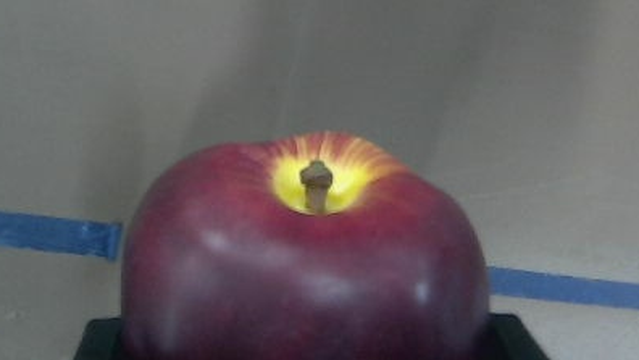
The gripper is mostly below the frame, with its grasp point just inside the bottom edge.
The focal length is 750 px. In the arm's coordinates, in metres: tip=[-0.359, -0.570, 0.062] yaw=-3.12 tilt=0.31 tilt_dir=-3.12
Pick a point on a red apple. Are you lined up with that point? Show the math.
Red apple: pixel (307, 281)
Spot straight below the gripper: (299, 347)
Offset right in the image ≈ -0.005 m
Offset up in the image ≈ 0.021 m
Image right, in the arm's axes = (cos(yaw), sin(yaw)) = (cos(-3.12), sin(-3.12)) = (-1.000, -0.022)
Image up, in the arm's axes = (-sin(yaw), cos(yaw)) = (0.022, -1.000)
Move = offset right × image right + offset up × image up = -0.005 × (-1.000, -0.022) + 0.021 × (0.022, -1.000) = (0.005, -0.021) m
Goal = tip + move = (-0.359, -0.570) + (0.005, -0.021) = (-0.354, -0.591) m
Length of the move = √(0.005² + (-0.021)²) = 0.022 m
Lined up (within 0.02 m)? 0.022 ≥ 0.02, so no
